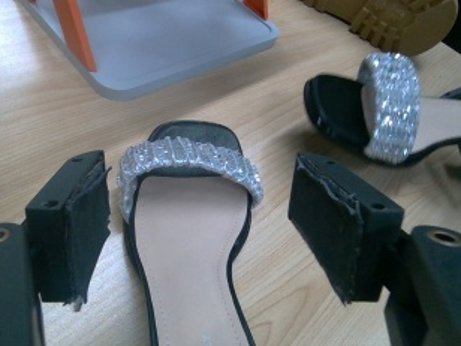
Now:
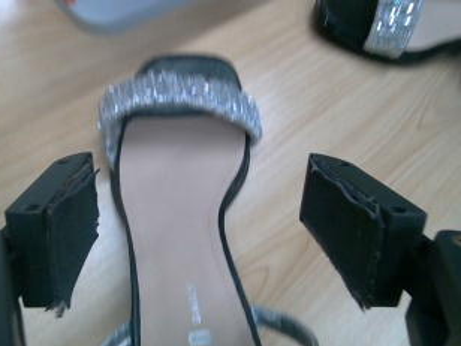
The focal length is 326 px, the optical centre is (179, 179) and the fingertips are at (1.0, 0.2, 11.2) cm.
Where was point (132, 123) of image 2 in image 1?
[146, 180]
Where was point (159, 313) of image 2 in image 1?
out of view
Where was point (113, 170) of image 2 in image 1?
[127, 222]
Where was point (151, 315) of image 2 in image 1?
out of view
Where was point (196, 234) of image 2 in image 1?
[208, 284]
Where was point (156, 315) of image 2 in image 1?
out of view
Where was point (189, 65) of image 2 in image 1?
[198, 130]
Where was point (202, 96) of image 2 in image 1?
[213, 159]
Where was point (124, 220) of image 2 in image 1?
[139, 268]
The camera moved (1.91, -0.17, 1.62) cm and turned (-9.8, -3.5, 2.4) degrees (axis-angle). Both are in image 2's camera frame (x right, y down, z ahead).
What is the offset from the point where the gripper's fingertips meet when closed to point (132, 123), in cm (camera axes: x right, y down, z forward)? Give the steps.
In image 1: (146, 180)
Lens distortion: small
With the camera's turn undone = (146, 180) rotated by (9.8, 3.5, -2.4) degrees = (165, 125)
Disparity in x = 165 - 132 = 33 px
Pixels from centre = 165 - 179 = -14 px
Depth = (focal length × move right - pixels from centre × move ahead) / disparity = (326 × 1.91 - (-14) × 1.62) / 33 = (622.66 - (-22.68)) / 33 = 645.34 / 33 = 19.6 cm
Right of the camera = (x - centre x) × depth / focal length = (132 - 179) × 19.6 / 326 = -2.8 cm
Down from the camera = (y - centre y) × depth / focal length = (123 - 179) × 19.6 / 326 = -3.4 cm
Offset = (right, down, depth) - fingertips = (-2.8, -3.4, 19.6) - (1.0, 0.2, 11.2) = (-3.8, -3.6, 8.4) cm
Between the fingers? no
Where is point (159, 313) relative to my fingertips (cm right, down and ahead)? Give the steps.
In image 1: out of view, so can't triangulate
Depth by eye ≈ 13.1 cm
Right of the camera = (x - centre x) × depth / focal length = (159 - 179) × 13.1 / 326 = -0.8 cm
Down from the camera = (y - centre y) × depth / focal length = (313 - 179) × 13.1 / 326 = 5.4 cm
Offset = (right, down, depth) - fingertips = (-0.8, 5.4, 13.1) - (1.0, 0.2, 11.2) = (-1.8, 5.2, 1.9) cm
Between the fingers? no
